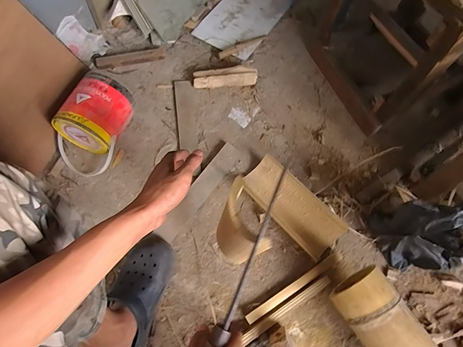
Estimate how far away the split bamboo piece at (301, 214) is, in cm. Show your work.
Endpoints: (255, 167), (332, 244)
Physical span ≈ 28.2 cm
Span in the image = √((332 − 255)² + (244 − 167)²) = 109 px
Focal length ≈ 300 px
Distance = focal length × physical span / span in the image = 300 × 28.2 / 109 = 77.6 cm
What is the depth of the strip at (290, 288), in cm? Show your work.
Endpoints: (246, 321), (340, 254)
Physical span ≈ 27.0 cm
Span in the image = √((340 − 246)² + (321 − 254)²) = 115 px
Distance = focal length × physical span / span in the image = 300 × 27.0 / 115 = 70.4 cm
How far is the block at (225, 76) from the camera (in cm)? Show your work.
Endpoints: (193, 78), (257, 75)
Physical span ≈ 20.3 cm
Span in the image = √((257 − 193)² + (78 − 75)²) = 64 px
Distance = focal length × physical span / span in the image = 300 × 20.3 / 64 = 95.2 cm
